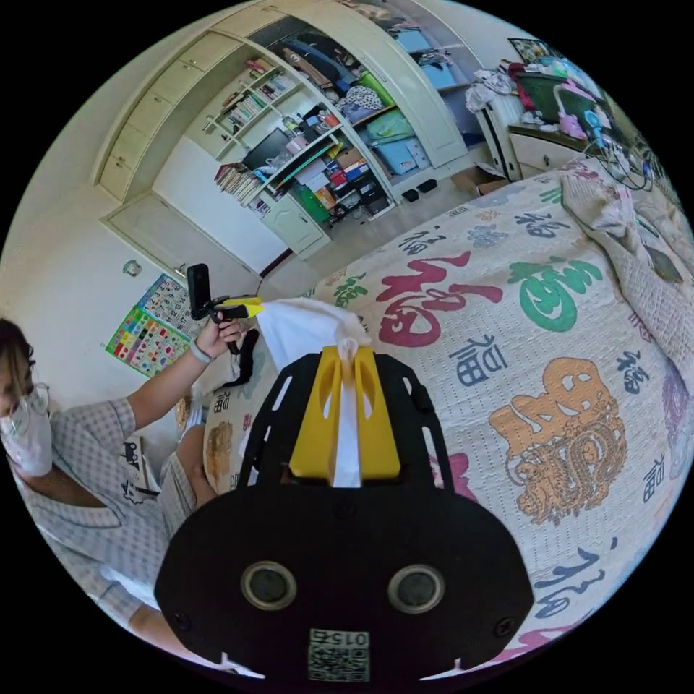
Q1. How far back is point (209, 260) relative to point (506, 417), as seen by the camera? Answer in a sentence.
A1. How much farther point (209, 260) is than point (506, 417) from the camera: 168.3 centimetres.

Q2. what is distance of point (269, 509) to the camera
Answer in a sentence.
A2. Point (269, 509) is at a depth of 4.2 centimetres.

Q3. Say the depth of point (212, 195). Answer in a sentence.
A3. Point (212, 195) appears at a camera distance of 153.5 centimetres.

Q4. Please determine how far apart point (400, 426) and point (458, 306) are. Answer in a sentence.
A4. A string stretched from point (400, 426) to point (458, 306) would measure 24.4 centimetres.

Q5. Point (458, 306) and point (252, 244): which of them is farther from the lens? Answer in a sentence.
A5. Of point (458, 306) and point (252, 244), the camera is farther from point (252, 244).

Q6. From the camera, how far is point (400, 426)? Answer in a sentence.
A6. Along the camera's viewing axis, point (400, 426) is 7.1 centimetres out.

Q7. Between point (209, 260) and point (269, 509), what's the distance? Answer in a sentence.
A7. The straight-line distance between point (209, 260) and point (269, 509) is 258.0 centimetres.

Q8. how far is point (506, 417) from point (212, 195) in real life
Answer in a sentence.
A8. The distance of point (212, 195) from point (506, 417) is about 274.7 centimetres.

